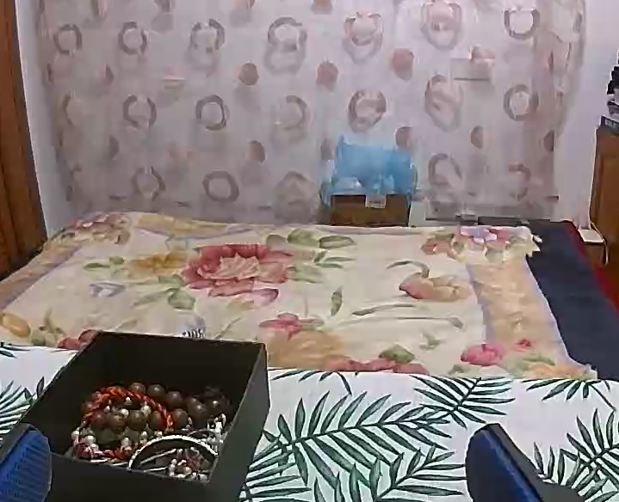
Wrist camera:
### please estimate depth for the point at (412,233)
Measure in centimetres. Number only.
145.7

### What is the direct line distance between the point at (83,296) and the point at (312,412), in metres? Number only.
0.913

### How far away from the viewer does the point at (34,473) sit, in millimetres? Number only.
96

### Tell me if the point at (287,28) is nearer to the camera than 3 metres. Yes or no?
yes

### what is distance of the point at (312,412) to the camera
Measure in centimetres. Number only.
36.2

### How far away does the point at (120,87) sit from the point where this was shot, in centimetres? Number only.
211.9

